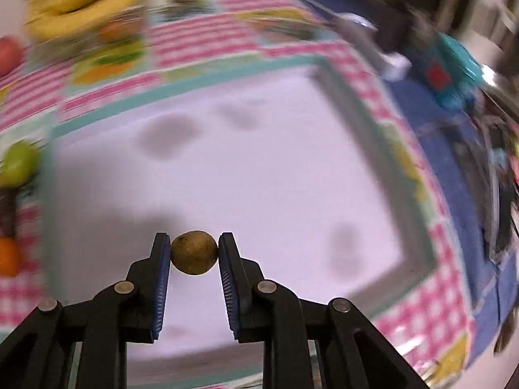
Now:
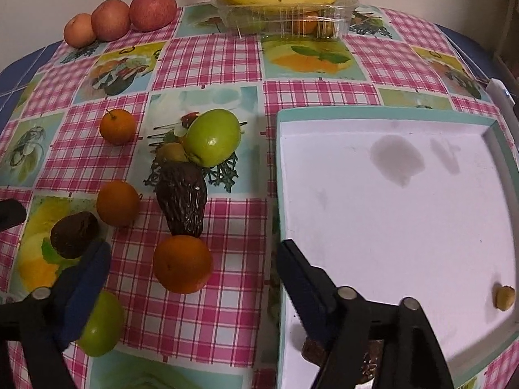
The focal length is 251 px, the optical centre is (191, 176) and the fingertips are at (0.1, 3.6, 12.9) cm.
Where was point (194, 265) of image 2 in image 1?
[7, 257]
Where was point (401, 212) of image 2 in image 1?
[161, 186]
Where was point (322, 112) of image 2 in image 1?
[91, 117]
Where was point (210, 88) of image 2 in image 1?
[29, 120]
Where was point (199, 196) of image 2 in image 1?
[12, 209]
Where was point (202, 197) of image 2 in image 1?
[14, 209]
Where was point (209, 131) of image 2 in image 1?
[11, 161]
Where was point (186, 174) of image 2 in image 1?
out of view
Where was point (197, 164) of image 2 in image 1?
[10, 187]
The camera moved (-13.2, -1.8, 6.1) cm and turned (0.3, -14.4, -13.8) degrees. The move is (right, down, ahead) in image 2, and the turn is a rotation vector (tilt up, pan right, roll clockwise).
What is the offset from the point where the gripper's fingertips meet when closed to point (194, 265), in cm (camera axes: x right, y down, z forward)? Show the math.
Same point in image 1: (7, 257)
Lens distortion: too large to triangulate
Estimated depth ≈ 14.1 cm
Right of the camera ≈ 0.2 cm
Down from the camera ≈ 5.2 cm
Offset = (right, down, depth) − fingertips = (0.2, 5.2, 14.1) − (0.1, 3.6, 12.9) = (0.1, 1.6, 1.2) cm
Between the fingers? no
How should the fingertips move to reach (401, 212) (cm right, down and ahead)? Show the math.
Same point in image 1: (161, 186)
Lens distortion: too large to triangulate
Estimated depth ≈ 14.0 cm
Right of the camera ≈ 16.0 cm
Down from the camera ≈ 2.8 cm
Offset = (right, down, depth) − fingertips = (16.0, 2.8, 14.0) − (0.1, 3.6, 12.9) = (15.9, -0.8, 1.1) cm
Between the fingers? no
